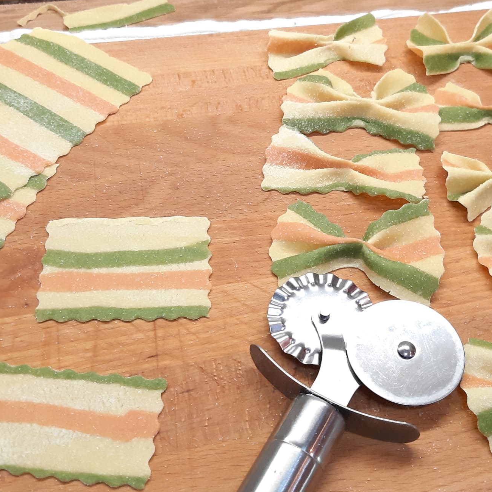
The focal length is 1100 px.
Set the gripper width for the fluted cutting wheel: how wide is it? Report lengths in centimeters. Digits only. 3.3
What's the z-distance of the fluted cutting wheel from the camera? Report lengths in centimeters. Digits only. 37.1
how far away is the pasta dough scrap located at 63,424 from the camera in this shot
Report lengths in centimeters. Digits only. 34.7
